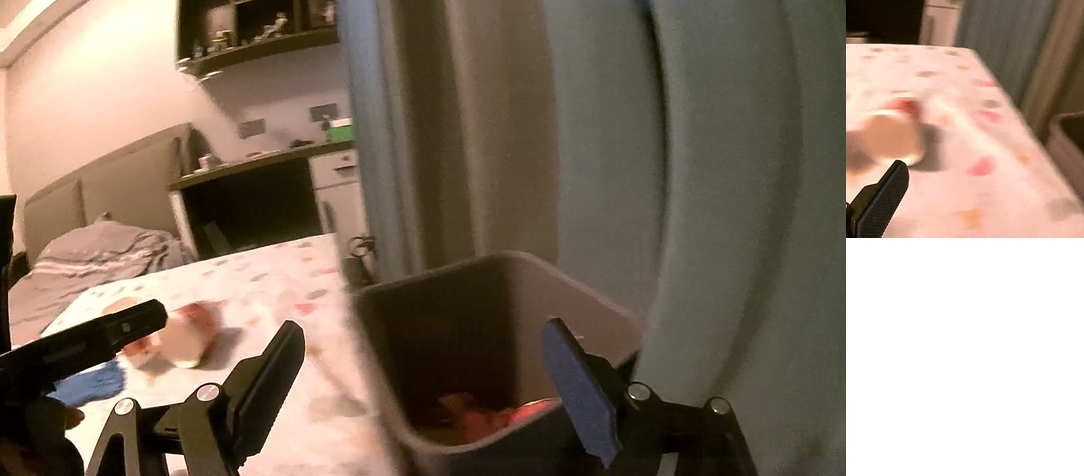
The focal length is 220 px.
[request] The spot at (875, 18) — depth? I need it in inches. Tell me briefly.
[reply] About 53.1 inches from the camera.
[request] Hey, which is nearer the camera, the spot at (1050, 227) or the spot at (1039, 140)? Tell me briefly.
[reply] The spot at (1050, 227) is nearer.
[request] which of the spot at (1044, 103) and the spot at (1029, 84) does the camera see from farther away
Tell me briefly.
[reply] It's the spot at (1029, 84).
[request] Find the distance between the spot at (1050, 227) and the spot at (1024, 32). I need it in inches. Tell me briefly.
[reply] That's roughly 20.6 inches.
